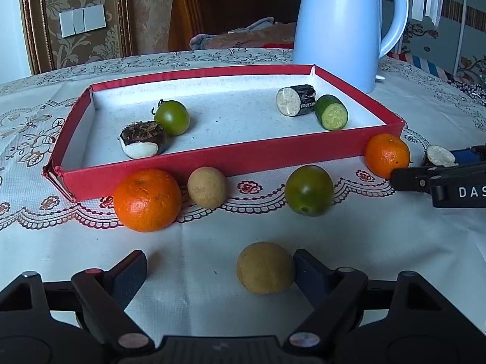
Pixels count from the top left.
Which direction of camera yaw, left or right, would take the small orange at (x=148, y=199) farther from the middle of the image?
right
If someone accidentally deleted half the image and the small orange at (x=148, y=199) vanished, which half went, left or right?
left
